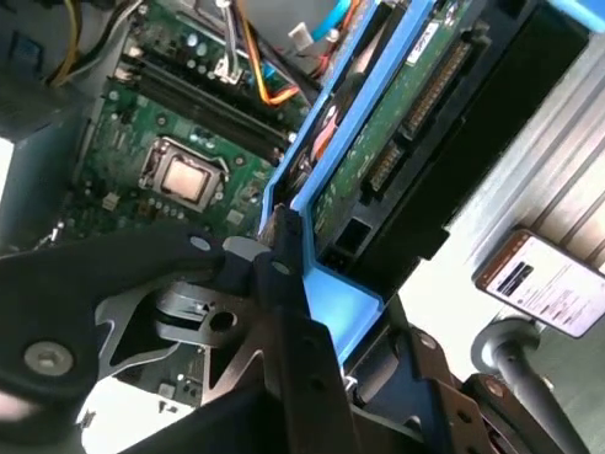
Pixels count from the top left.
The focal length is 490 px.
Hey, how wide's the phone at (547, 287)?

roughly 78 mm

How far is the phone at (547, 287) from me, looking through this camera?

Its depth is about 517 mm.

